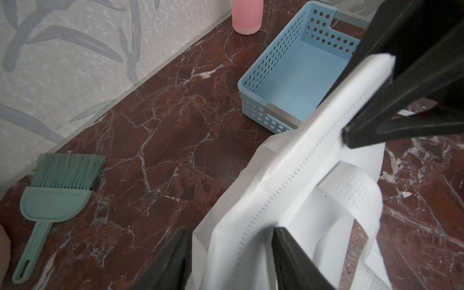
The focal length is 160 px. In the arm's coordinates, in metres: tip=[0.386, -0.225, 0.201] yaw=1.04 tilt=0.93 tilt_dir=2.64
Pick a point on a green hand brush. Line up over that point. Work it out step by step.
Green hand brush: pixel (55, 197)
Spot straight below the gripper: (235, 232)
Gap right in the picture ≈ -0.320 m
Gap up in the picture ≈ 0.052 m
Picture right, in the arm's axes = (cos(yaw), sin(yaw)) = (cos(1.04), sin(1.04)) = (0.506, 0.862)
Picture up, in the arm's axes = (-sin(yaw), cos(yaw)) = (-0.862, 0.506)
Move = gap right × picture right + gap up × picture up = -0.320 × (0.506, 0.862) + 0.052 × (-0.862, 0.506) = (-0.207, -0.250) m
Goal = tip + move = (0.386, -0.225) + (-0.207, -0.250) = (0.179, -0.475) m
Distance to move = √((-0.207)² + (-0.250)²) = 0.325 m
Lined up before the move (within 0.02 m)? 0.325 ≥ 0.02, so no
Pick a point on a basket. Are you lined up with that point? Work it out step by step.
Basket: pixel (286, 83)
Spot straight below the gripper: (235, 232)
Gap right in the picture ≈ 0.123 m
Gap up in the picture ≈ 0.289 m
Picture right, in the arm's axes = (cos(yaw), sin(yaw)) = (cos(1.04), sin(1.04)) = (0.506, 0.862)
Picture up, in the arm's axes = (-sin(yaw), cos(yaw)) = (-0.862, 0.506)
Move = gap right × picture right + gap up × picture up = 0.123 × (0.506, 0.862) + 0.289 × (-0.862, 0.506) = (-0.187, 0.252) m
Goal = tip + move = (0.386, -0.225) + (-0.187, 0.252) = (0.199, 0.027) m
Distance to move = √((-0.187)² + 0.252²) = 0.314 m
Lined up (within 0.02 m)? 0.314 ≥ 0.02, so no
